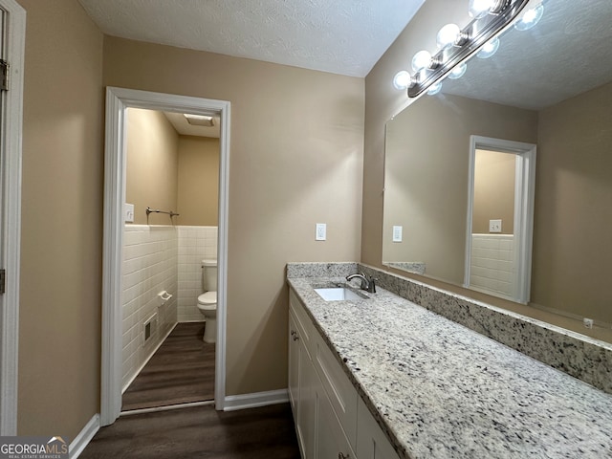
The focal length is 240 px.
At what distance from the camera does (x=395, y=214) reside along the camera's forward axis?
1522 millimetres

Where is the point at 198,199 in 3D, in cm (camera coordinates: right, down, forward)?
(-148, -41, 331)

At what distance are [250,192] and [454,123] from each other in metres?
1.25

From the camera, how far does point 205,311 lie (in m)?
2.57

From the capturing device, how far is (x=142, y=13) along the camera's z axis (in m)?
1.34

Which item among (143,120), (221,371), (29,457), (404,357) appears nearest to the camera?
(404,357)

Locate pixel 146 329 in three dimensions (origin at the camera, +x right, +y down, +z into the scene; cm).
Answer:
(-144, 91, 218)

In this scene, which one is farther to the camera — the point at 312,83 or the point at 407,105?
the point at 312,83

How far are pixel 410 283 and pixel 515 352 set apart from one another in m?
0.55

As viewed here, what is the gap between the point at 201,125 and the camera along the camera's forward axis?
2941mm

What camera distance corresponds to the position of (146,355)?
2195 mm

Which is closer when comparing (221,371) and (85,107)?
(85,107)

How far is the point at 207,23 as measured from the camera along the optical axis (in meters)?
1.40

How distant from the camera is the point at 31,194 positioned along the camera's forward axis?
1.02 m

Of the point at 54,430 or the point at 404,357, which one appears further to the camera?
the point at 54,430

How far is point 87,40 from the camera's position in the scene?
53.6 inches

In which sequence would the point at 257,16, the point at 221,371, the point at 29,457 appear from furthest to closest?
the point at 221,371 > the point at 257,16 > the point at 29,457

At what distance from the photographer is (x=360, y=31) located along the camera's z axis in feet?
4.71

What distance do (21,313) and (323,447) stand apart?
1302mm

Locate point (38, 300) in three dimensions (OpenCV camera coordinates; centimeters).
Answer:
(-117, 31, 105)

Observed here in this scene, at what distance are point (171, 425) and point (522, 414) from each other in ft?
6.08

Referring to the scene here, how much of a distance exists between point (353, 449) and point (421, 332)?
454 millimetres

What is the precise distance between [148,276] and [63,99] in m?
1.51
